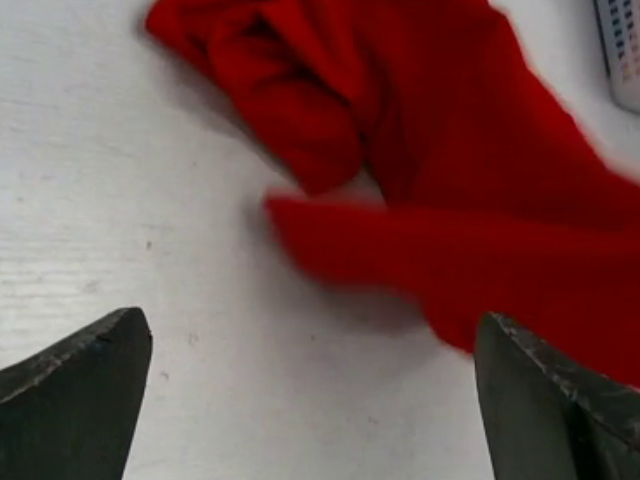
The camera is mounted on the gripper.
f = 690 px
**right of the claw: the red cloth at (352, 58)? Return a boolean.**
True

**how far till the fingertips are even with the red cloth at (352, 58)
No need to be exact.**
21 cm or so.

